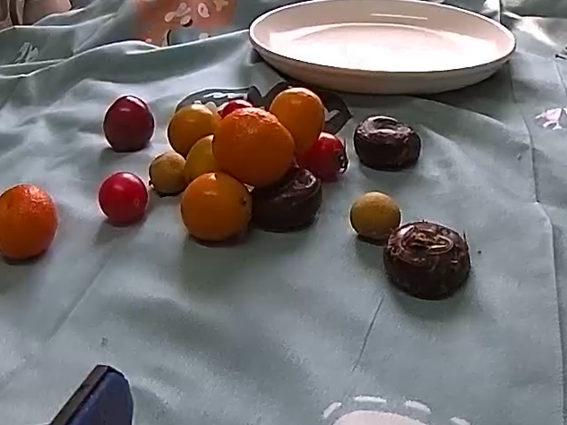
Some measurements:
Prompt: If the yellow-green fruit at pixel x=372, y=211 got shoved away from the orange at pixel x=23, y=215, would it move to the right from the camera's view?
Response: Yes

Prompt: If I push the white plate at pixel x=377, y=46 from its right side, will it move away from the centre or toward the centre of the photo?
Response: Toward the centre

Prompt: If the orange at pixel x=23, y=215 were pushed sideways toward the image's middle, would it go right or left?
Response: Right

